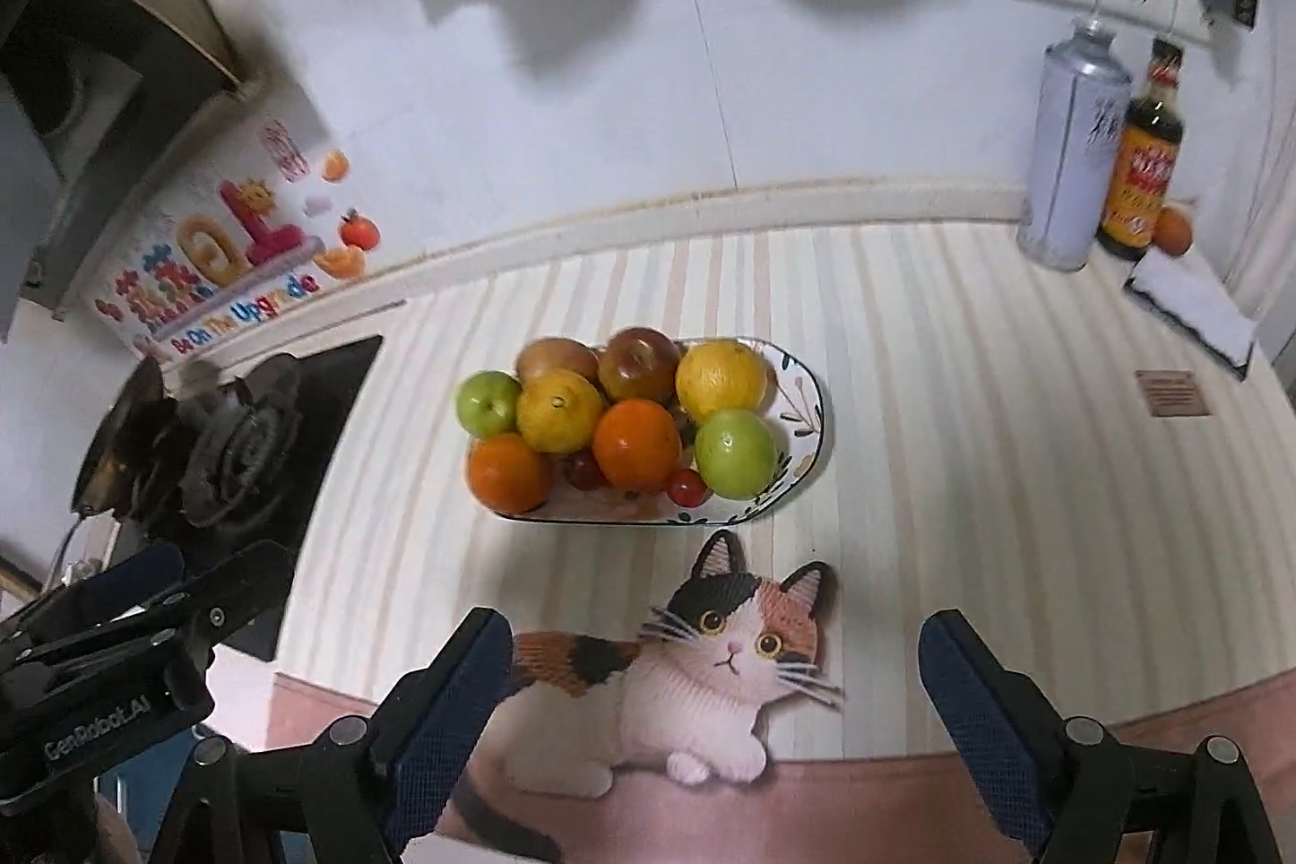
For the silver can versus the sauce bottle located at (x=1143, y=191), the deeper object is the sauce bottle.
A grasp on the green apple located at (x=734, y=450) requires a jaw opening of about 0.05 m.
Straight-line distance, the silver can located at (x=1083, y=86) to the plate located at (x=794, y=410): 0.36 m.
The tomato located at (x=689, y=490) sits 0.36 m from the camera.
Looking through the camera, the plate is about 0.39 m away.
